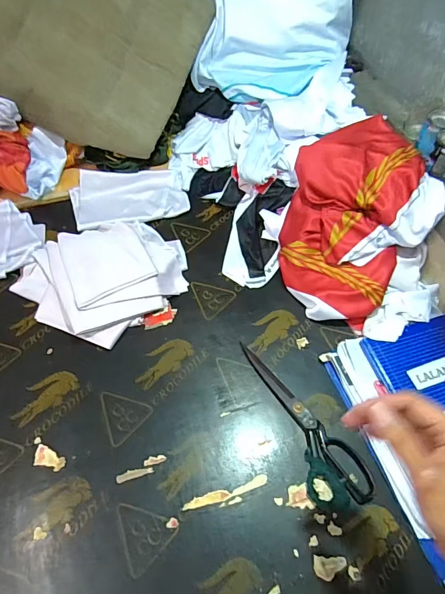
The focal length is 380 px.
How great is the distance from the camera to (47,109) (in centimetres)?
76.2

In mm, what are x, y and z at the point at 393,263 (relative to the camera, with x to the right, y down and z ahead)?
(301, -58, 667)

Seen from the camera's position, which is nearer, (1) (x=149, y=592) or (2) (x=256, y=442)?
(1) (x=149, y=592)

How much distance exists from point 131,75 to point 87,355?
1.865ft

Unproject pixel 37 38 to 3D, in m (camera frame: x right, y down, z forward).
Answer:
(-0.342, -0.478, 0.704)

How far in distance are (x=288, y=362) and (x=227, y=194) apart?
400 millimetres

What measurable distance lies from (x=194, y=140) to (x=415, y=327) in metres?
0.624

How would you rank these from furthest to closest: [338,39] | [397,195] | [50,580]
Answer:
1. [338,39]
2. [397,195]
3. [50,580]

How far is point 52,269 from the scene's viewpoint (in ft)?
2.301

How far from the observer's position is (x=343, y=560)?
1.643 ft

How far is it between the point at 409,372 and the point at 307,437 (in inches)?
7.93

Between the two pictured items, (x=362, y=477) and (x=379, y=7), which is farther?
(x=379, y=7)

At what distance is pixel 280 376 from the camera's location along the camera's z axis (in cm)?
63.7

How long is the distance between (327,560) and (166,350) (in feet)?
1.261

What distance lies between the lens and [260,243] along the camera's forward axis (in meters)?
0.788

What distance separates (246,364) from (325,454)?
18.3 centimetres

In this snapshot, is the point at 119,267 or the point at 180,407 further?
the point at 119,267

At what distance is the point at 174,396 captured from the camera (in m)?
0.623

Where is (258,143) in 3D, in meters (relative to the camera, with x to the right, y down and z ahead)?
(0.073, -0.311, 0.771)

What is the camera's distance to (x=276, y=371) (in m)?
0.642

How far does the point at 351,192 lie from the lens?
2.165ft

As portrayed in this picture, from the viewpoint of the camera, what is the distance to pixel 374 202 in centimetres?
64.2

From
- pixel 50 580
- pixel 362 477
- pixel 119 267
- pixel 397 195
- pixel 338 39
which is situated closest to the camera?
pixel 50 580
